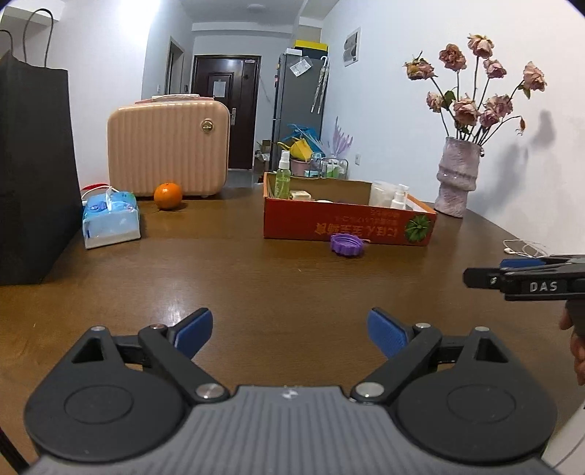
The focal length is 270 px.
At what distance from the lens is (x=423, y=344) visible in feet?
0.266

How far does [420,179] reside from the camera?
1.256 meters

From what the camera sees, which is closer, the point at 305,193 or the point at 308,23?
the point at 305,193

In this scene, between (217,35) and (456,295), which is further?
(217,35)

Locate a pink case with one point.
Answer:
(169, 144)

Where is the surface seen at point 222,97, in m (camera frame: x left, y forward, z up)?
(1.202, 4.181, 2.569)

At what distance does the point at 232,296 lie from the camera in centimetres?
30.9

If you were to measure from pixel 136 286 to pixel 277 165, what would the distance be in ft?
10.154

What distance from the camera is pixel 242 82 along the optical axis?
13.517ft

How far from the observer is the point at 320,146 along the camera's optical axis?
248.3 cm

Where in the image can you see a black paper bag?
(33, 172)

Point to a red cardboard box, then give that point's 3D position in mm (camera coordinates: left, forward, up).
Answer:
(346, 227), at (-95, 461, 30)

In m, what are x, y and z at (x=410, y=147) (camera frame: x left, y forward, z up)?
(-0.653, 1.328, 0.532)

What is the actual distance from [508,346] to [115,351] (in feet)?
1.251

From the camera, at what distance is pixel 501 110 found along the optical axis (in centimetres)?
50.3

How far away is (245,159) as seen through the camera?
473.3 cm

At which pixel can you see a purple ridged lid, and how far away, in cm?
(346, 244), 42.4 cm

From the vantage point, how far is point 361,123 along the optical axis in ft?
6.393

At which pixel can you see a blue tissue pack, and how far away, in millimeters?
[110, 219], 370 millimeters

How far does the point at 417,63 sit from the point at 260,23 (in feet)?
14.462

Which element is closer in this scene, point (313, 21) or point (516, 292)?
point (516, 292)

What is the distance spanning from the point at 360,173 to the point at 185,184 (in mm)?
1638
